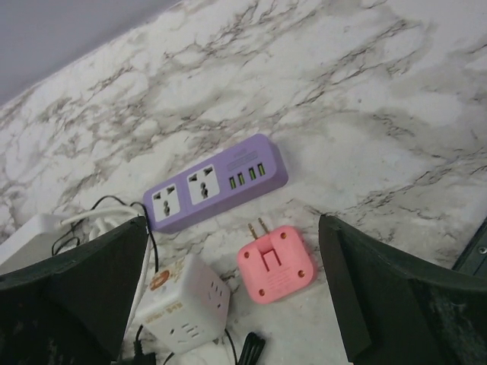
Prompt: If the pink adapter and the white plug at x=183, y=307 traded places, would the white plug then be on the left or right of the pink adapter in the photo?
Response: right

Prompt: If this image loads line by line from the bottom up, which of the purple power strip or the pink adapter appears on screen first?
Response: the pink adapter

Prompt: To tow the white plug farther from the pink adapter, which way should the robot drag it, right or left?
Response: left

